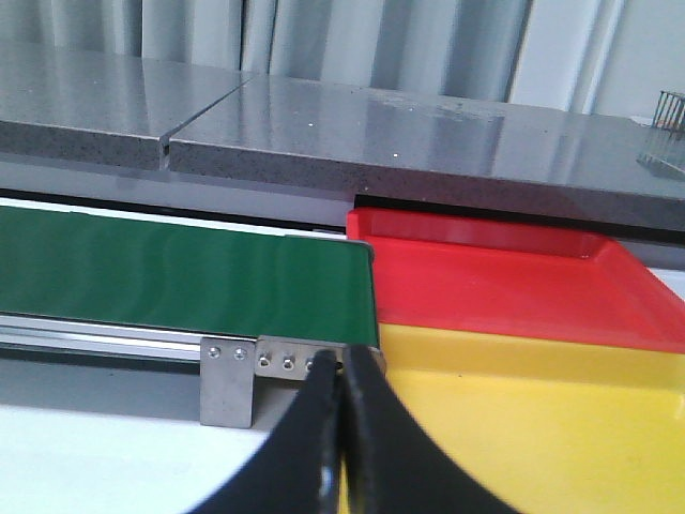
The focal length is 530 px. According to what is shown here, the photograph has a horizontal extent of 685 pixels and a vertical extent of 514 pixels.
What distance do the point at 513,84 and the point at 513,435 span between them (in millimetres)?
955

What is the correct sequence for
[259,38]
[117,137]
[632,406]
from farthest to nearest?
[259,38] > [117,137] > [632,406]

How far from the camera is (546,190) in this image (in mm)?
600

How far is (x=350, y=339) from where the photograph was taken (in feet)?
1.08

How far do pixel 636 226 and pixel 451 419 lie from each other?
408 mm

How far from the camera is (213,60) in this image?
1.17 meters

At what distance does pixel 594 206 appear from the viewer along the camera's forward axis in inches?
23.93

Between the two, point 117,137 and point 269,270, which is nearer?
point 269,270

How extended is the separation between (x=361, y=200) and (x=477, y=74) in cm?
68.5

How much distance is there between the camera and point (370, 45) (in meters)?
1.17

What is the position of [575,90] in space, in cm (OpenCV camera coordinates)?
(50.4, -32.9, 113.7)

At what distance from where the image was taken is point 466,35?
1.14 m

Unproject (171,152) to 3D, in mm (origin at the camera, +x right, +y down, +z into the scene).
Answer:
(-190, -104, 600)

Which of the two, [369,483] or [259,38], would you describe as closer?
[369,483]

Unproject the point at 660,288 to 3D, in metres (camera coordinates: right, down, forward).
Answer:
(0.319, 0.044, 0.527)

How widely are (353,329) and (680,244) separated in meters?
0.51

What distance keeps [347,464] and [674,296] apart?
52.5 centimetres

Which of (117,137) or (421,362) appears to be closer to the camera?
(421,362)

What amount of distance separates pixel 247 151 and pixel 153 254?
0.745ft

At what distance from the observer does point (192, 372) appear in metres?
0.39

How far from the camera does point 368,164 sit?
595mm

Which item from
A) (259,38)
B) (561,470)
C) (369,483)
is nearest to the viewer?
(369,483)

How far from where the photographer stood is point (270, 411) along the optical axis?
361 millimetres
